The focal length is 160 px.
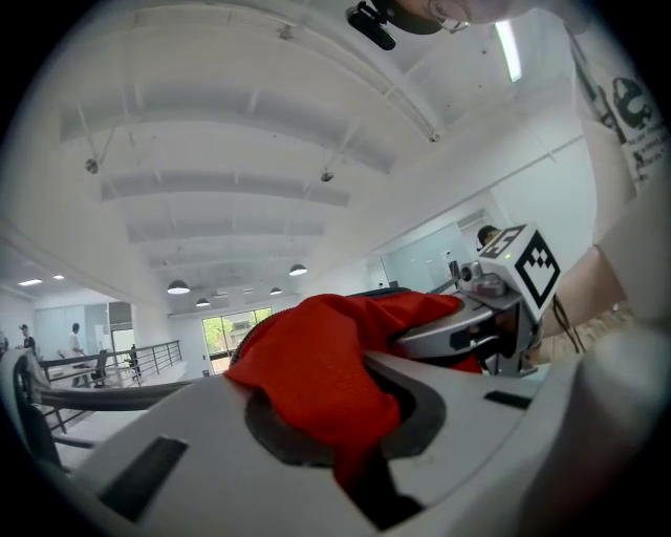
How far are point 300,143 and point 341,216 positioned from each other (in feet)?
8.36

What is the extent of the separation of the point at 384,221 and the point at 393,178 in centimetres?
98.4

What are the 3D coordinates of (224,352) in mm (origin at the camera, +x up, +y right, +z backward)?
(-3806, -5054, -5728)

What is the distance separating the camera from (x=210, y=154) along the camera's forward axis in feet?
5.88

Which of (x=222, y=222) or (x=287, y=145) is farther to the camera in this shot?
(x=222, y=222)

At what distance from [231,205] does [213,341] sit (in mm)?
6174

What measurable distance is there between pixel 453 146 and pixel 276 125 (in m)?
2.93

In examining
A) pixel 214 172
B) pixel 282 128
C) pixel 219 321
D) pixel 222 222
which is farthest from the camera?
pixel 219 321

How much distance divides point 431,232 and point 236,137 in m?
5.09

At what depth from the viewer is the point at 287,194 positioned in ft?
10.56

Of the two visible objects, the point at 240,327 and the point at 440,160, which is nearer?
the point at 440,160

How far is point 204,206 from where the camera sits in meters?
2.71

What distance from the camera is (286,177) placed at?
2884 mm

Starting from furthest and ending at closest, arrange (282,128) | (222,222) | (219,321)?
1. (219,321)
2. (222,222)
3. (282,128)

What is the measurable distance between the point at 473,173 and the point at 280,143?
10.523 feet

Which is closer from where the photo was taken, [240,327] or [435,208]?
[435,208]

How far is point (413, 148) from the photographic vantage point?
2.60 meters

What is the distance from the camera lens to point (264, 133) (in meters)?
1.71

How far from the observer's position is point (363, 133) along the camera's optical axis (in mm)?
2185

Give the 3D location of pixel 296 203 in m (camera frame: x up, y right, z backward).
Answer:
(1.603, -1.027, -3.707)

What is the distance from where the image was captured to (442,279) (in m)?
4.20

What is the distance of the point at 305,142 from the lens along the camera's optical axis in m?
2.05

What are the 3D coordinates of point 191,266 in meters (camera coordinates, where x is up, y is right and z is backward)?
(0.046, -4.687, -4.014)
